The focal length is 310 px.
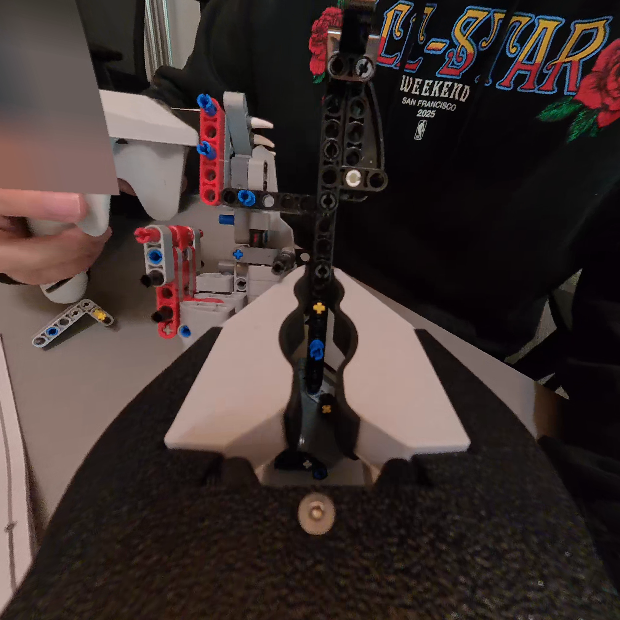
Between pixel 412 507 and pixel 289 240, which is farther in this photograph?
pixel 289 240

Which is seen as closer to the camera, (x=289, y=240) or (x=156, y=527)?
(x=156, y=527)

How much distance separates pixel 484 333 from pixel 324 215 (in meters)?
0.32

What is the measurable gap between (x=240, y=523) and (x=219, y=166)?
0.12 metres

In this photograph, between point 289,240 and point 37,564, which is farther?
point 289,240

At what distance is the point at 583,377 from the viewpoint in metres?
0.22

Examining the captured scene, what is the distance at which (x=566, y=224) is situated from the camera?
24.4 centimetres

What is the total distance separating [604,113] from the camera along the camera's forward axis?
0.20 meters

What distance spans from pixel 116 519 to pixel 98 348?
0.19 meters

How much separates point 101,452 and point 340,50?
12.6cm

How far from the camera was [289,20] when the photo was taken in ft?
0.89

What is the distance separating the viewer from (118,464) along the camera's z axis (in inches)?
2.46

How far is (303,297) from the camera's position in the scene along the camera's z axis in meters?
0.12

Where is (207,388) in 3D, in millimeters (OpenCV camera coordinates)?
(-25, 19, 78)

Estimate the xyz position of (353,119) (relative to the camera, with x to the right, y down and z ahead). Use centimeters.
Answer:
(1.6, -6.6, 10.4)

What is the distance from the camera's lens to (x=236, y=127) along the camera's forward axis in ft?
0.40

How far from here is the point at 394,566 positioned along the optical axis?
0.148 feet

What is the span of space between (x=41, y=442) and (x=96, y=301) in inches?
4.21

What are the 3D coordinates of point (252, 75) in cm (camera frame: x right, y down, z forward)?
(-5.9, -24.6, 31.7)

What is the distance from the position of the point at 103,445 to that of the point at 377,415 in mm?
59

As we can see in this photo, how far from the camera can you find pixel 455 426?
68mm
